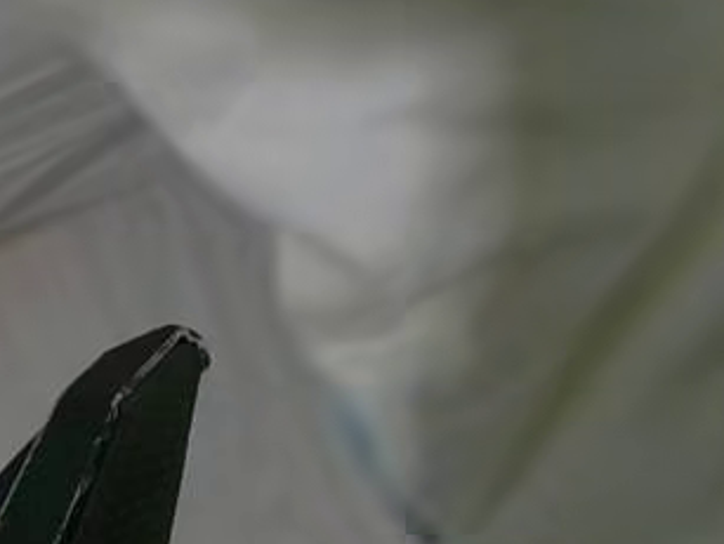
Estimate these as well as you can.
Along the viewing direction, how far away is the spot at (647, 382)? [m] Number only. 0.122
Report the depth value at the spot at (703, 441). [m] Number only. 0.117
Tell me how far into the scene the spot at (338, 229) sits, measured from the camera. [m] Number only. 0.111
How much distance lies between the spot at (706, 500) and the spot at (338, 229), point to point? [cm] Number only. 5.5
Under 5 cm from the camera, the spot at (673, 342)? No.
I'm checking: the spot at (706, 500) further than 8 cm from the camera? Yes.
